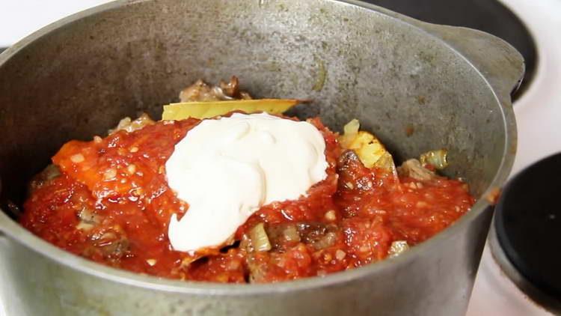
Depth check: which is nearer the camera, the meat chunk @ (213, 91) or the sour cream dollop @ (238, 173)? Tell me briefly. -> Going with the sour cream dollop.
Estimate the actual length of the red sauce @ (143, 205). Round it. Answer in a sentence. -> I make the red sauce @ (143, 205) about 18 cm.
